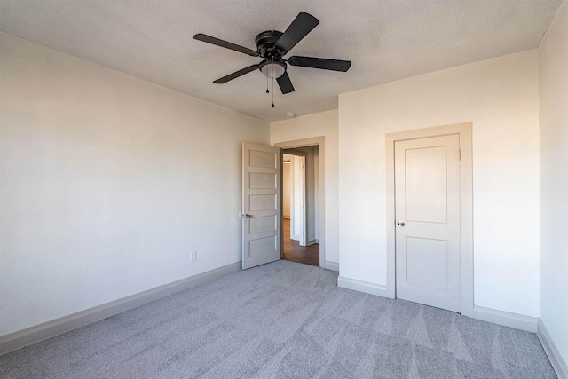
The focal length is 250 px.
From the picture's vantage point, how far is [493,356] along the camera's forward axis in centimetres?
203

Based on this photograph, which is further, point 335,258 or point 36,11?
point 335,258

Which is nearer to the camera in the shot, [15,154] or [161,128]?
[15,154]

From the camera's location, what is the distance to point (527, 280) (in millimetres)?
2412

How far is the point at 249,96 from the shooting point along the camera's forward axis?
3586 mm

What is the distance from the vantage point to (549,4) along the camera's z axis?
1.82 meters

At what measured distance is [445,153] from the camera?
2818mm

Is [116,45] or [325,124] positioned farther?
[325,124]

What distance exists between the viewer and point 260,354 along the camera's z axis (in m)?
2.06

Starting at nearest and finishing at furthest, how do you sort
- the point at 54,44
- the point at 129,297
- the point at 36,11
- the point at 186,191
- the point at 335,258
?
the point at 36,11, the point at 54,44, the point at 129,297, the point at 186,191, the point at 335,258

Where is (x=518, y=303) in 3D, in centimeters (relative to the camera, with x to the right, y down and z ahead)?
(226, 110, 244)

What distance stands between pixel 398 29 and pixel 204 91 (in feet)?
7.96

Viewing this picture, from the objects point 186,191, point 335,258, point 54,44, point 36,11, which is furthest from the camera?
point 335,258

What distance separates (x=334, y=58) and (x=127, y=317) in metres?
3.45

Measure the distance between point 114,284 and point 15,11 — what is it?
254 cm

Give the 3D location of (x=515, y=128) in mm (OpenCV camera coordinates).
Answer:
(2244, -594, 2463)

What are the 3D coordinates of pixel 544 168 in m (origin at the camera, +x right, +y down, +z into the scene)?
(2.28, -0.19, 2.22)

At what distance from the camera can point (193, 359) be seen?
2.01m

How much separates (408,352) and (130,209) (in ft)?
10.3

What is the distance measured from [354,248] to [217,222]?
208cm

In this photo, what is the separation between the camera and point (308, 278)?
385cm

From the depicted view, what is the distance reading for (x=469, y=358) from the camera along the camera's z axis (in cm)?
201

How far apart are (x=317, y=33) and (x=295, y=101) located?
166cm
